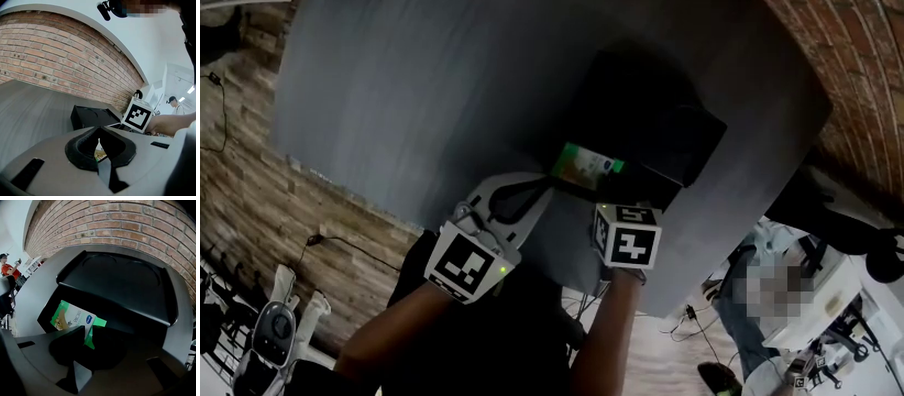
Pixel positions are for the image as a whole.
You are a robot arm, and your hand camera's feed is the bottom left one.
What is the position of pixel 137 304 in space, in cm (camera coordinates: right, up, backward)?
(5.8, -0.9, -8.0)

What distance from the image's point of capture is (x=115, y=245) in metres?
0.326

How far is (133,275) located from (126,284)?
0.028 m

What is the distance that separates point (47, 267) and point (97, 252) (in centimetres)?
41.8

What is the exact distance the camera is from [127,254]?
265 millimetres

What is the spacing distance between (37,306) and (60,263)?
28.8 cm

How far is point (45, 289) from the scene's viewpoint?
203 millimetres

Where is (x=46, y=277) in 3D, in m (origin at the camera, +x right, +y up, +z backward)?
(-0.287, 0.118, -0.243)

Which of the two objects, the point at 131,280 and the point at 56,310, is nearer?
the point at 131,280

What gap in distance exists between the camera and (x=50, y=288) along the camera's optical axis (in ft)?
0.653

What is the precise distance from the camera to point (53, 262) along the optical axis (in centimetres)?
32.8

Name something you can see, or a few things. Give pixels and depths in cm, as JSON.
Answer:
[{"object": "small package", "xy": [71, 317], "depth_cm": 11.6}, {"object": "black container", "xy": [121, 282], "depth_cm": 9.7}]

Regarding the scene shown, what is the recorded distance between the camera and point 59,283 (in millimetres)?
108

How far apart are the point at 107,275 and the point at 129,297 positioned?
0.055 meters

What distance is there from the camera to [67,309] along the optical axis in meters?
0.122

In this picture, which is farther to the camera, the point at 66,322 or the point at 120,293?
the point at 66,322

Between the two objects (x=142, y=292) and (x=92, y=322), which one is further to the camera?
(x=92, y=322)

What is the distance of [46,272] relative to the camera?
27.0 cm
